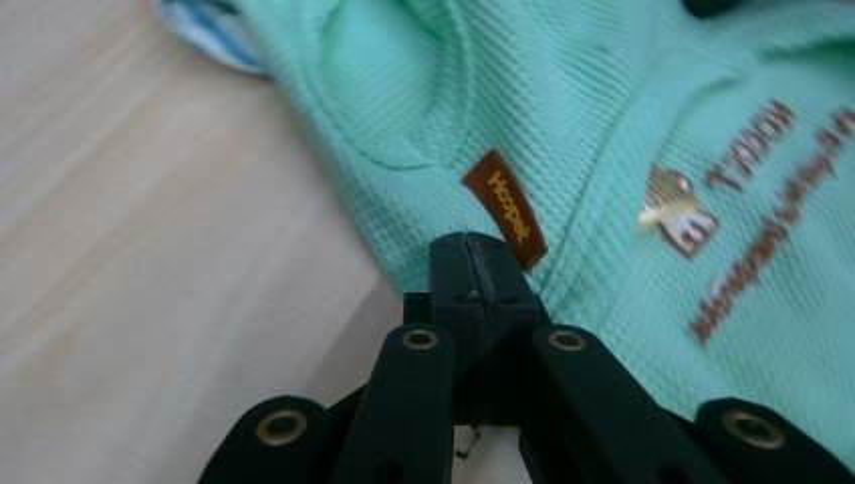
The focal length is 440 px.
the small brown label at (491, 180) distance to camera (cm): 10.3
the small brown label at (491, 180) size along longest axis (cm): 2.6
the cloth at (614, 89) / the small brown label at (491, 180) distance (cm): 4.6
